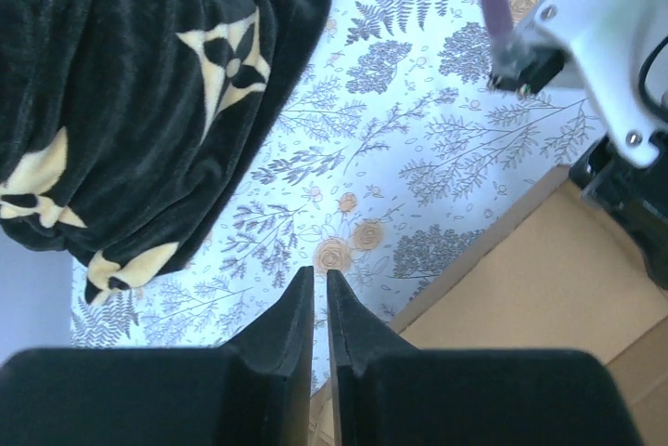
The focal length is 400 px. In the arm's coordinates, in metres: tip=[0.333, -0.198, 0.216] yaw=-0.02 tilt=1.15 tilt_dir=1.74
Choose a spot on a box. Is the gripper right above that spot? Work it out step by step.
Box: at (546, 287)
Spot straight below the gripper: (420, 303)
Gap right in the picture ≈ 0.091 m
Gap up in the picture ≈ 0.009 m
Picture right, in the arm's axes = (cos(yaw), sin(yaw)) = (cos(-0.02), sin(-0.02)) = (1.000, -0.020)
Picture up, in the arm's axes = (-sin(yaw), cos(yaw)) = (0.020, 1.000)
Move = gap right × picture right + gap up × picture up = 0.091 × (1.000, -0.020) + 0.009 × (0.020, 1.000) = (0.091, 0.007) m
Target = tip + move = (0.333, -0.198) + (0.091, 0.007) = (0.424, -0.191) m
Length of the move = √(0.091² + 0.007²) = 0.091 m
Lined up (within 0.02 m)? 0.091 ≥ 0.02, so no
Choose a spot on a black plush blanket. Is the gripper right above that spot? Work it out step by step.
Black plush blanket: at (109, 99)
Spot straight below the gripper: (420, 303)
Gap right in the picture ≈ -0.246 m
Gap up in the picture ≈ 0.177 m
Picture right, in the arm's axes = (cos(yaw), sin(yaw)) = (cos(-0.02), sin(-0.02)) = (1.000, -0.020)
Picture up, in the arm's axes = (-sin(yaw), cos(yaw)) = (0.020, 1.000)
Move = gap right × picture right + gap up × picture up = -0.246 × (1.000, -0.020) + 0.177 × (0.020, 1.000) = (-0.242, 0.182) m
Target = tip + move = (0.333, -0.198) + (-0.242, 0.182) = (0.091, -0.016) m
Length of the move = √((-0.242)² + 0.182²) = 0.303 m
Lined up (within 0.02 m)? 0.303 ≥ 0.02, so no
